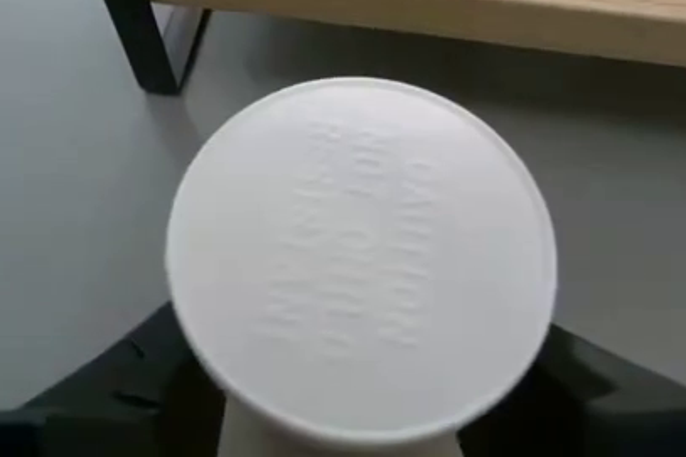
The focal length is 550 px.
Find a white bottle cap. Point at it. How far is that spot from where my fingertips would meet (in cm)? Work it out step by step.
Where the fingertips would meet: at (344, 300), depth ≈ 10.9 cm
White bottle cap: at (363, 257), depth ≈ 6.5 cm
Ahead = object depth - fingertip depth = 6.5 - 10.9 = -4.4 cm
Right of the fingertips ≈ -0.2 cm
Down from the fingertips ≈ -1.3 cm
Total distance = sqrt(ahead^2 + right^2 + down^2) = sqrt((-4.4)^2 + (-0.2)^2 + (-1.3)^2) = 4.6 cm
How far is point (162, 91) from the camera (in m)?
0.161
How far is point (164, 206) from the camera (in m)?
0.149
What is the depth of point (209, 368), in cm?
6.1
